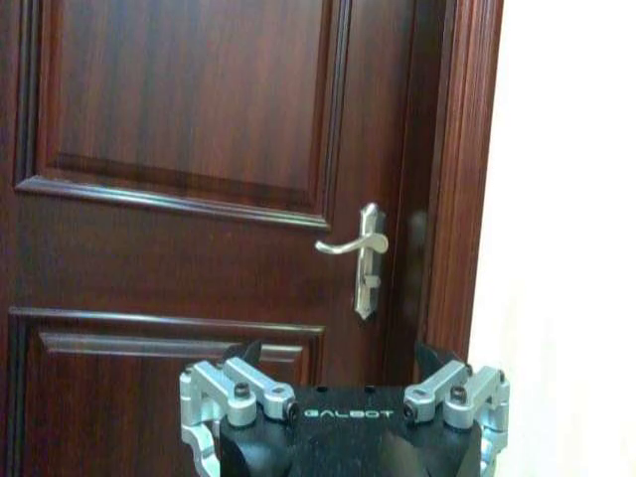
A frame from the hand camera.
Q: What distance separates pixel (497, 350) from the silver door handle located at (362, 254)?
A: The segment joining pixel (497, 350) and the silver door handle located at (362, 254) has a length of 9.6 inches.
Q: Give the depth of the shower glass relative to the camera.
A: I can't spot any shower glass.
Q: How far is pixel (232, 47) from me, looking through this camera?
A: The distance from the camera to pixel (232, 47) comes out to 19.6 inches.
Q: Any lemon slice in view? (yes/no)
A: no
